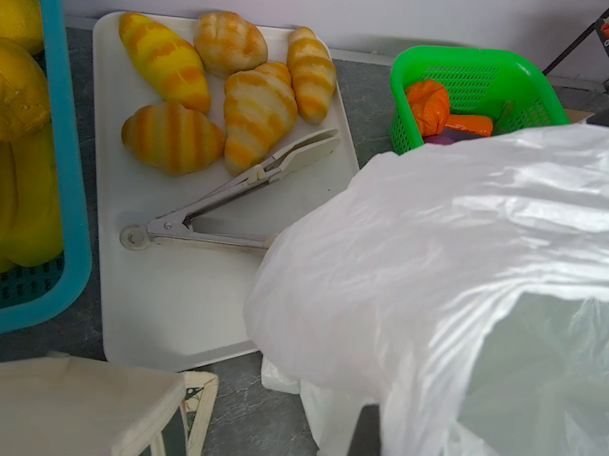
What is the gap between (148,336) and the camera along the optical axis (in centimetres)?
33.9

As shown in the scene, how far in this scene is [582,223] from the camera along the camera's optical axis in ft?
0.232

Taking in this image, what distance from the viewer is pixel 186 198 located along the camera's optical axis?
390mm

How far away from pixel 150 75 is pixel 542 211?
1.396 ft

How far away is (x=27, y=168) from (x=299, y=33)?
1.035 ft

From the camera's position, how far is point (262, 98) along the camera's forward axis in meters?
0.395

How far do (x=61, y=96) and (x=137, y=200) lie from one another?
0.108 meters

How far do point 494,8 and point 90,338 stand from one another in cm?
64.6

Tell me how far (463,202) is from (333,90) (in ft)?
1.316

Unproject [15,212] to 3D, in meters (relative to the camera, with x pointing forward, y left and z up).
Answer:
(0.324, 0.221, 0.011)

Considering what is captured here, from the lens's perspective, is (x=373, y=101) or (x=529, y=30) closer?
(x=373, y=101)

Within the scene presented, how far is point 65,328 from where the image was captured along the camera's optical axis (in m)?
0.341

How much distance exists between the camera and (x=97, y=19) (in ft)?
1.466

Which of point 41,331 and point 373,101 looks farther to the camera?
point 373,101

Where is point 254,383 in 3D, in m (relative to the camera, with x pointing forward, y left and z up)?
(0.343, 0.044, -0.140)

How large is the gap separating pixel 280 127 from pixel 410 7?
27.0cm

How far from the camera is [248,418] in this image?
1.093 feet

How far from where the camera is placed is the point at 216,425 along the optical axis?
329 millimetres

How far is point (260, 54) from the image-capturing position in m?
0.432

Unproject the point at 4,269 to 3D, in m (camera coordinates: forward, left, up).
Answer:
(0.308, 0.217, -0.029)

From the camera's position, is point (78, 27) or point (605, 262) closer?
point (605, 262)

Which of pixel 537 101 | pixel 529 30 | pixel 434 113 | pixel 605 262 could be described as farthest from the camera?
pixel 529 30

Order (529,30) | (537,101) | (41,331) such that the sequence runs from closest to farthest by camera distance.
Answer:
(41,331), (537,101), (529,30)
